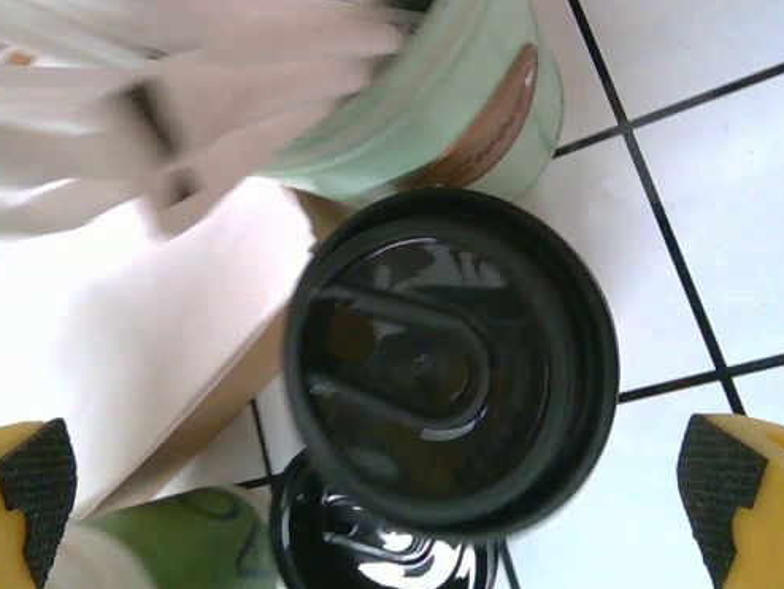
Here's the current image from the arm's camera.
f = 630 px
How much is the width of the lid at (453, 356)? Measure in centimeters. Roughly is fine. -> 8
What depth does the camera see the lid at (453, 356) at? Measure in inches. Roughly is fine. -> 6
